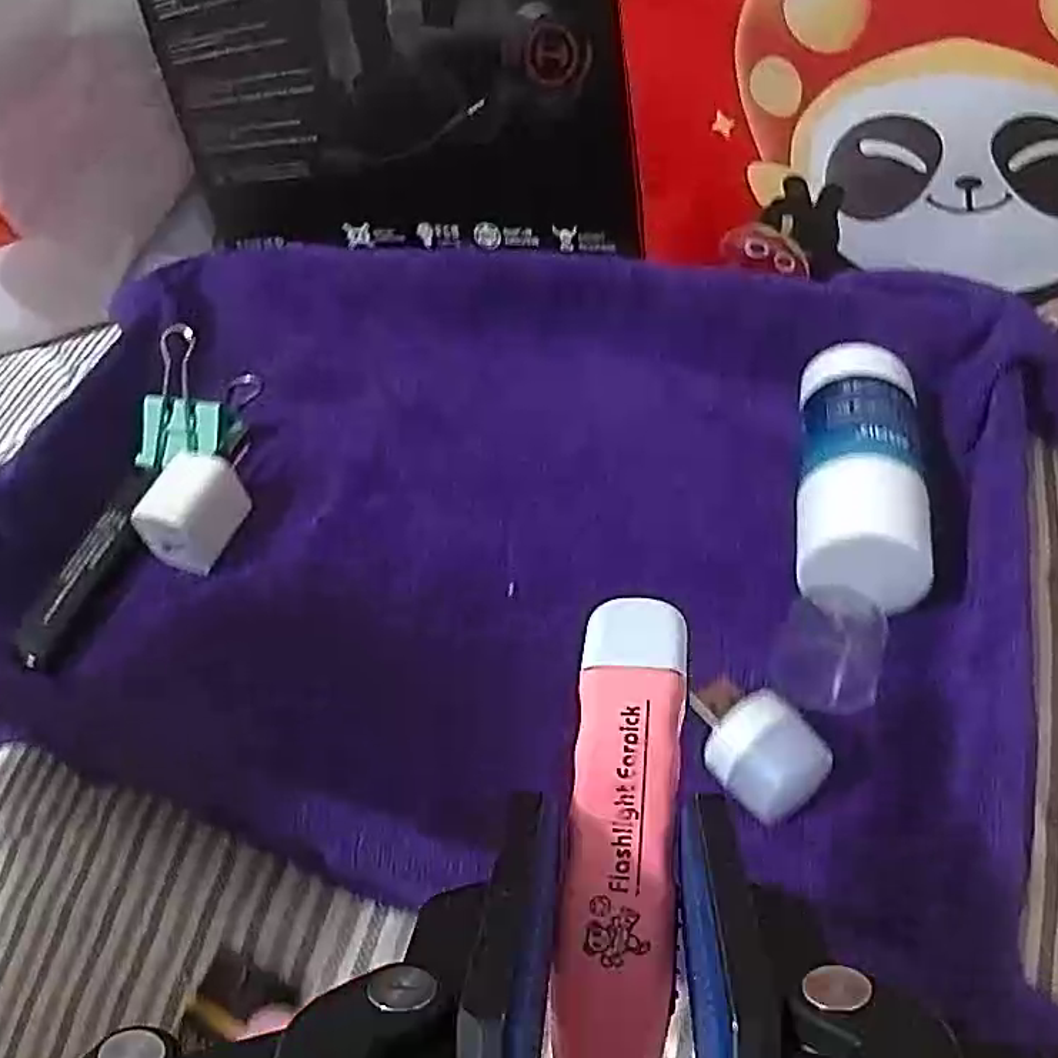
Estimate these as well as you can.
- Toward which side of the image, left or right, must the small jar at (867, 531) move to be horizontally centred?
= left
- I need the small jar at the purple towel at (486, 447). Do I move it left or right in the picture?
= left
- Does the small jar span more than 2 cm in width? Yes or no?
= Yes
